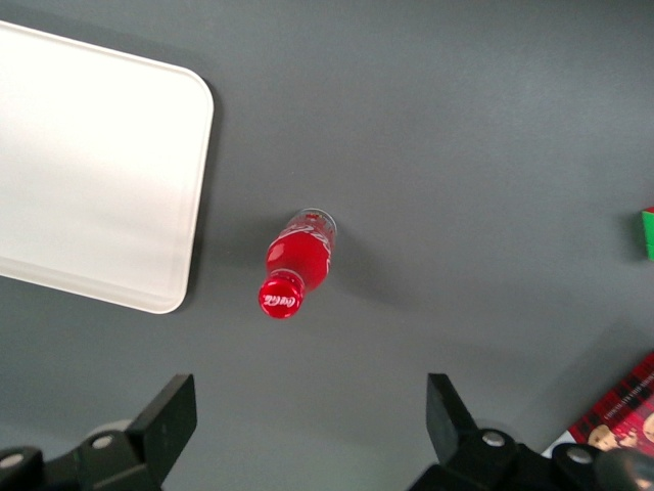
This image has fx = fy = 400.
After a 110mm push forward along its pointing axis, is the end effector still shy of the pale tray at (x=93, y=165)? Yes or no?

Yes

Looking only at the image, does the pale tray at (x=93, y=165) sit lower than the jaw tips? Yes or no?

No.

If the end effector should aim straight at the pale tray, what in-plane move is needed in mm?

Go 247mm to the left and 105mm up.

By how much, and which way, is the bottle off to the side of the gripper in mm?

It comes to 15mm to the left.

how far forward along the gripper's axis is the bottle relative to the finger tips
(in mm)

135mm in the pointing direction.

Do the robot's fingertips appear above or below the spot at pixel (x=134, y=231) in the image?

The robot's fingertips appear below the spot at pixel (x=134, y=231) in the image.

